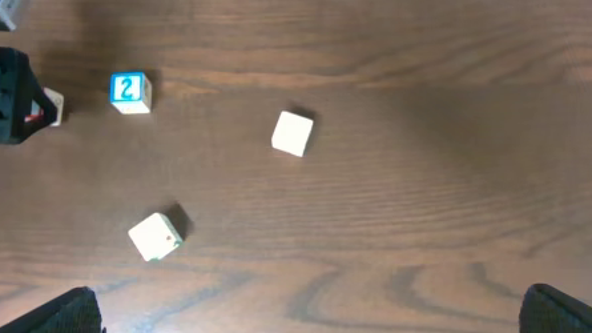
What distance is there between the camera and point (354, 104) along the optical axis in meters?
0.439

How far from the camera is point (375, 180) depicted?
0.421 metres

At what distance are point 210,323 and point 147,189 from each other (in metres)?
0.137

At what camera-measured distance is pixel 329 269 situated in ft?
1.314

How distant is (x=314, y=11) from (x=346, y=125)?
0.437 ft

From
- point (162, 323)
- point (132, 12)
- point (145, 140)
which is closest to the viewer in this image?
point (162, 323)

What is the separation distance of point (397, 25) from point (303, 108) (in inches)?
5.49

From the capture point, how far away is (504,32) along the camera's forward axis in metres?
0.463

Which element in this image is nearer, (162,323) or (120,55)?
(162,323)

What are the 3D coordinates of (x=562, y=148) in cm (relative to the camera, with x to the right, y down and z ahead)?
(27.2, -1.8, 43.4)

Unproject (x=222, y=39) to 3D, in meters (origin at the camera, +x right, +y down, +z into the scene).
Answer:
(-0.076, -0.133, 0.452)

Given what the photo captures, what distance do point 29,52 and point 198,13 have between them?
0.579ft

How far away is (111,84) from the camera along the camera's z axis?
0.403 metres

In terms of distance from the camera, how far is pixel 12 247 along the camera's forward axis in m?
0.398

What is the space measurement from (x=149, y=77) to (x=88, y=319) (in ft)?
1.252

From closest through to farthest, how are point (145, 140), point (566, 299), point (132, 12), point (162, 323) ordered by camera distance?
1. point (566, 299)
2. point (162, 323)
3. point (145, 140)
4. point (132, 12)

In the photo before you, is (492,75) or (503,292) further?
(492,75)

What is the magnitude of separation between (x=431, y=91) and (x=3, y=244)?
1.437ft

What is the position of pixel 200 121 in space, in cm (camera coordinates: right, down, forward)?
(-9.5, -4.4, 43.0)

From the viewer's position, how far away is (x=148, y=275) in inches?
15.57

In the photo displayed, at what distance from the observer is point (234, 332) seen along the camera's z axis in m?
0.386

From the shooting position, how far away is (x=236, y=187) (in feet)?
1.365

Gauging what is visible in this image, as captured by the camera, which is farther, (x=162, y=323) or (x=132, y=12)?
(x=132, y=12)
